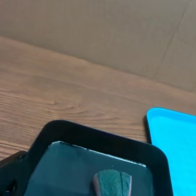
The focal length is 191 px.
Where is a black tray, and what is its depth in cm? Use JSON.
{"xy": [53, 135], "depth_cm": 28.6}
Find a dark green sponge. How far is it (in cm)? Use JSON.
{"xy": [112, 185], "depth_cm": 24.0}
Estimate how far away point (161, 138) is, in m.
0.387
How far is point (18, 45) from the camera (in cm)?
54.8
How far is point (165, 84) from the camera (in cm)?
63.9
